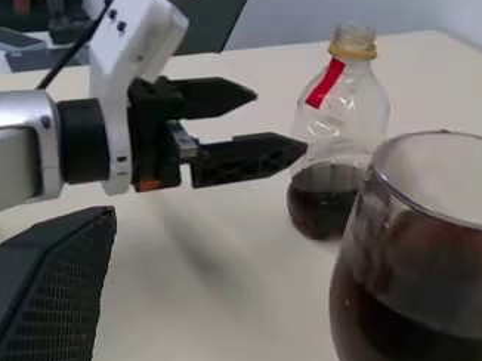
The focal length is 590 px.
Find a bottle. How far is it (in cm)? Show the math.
Pixel: (342, 113)
Edges: (317, 238), (359, 28)
Size in pixels = sqrt((359 - 317)^2 + (238 - 28)^2) = 214 px
Real size: about 14.2 cm
Depth = focal length * real size / size in pixels = 590 * 14.2 / 214 = 39.1 cm
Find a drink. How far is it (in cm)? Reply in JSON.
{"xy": [433, 346], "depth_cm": 16.2}
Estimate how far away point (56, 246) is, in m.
0.078
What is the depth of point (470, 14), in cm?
80.7
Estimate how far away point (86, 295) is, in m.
0.086
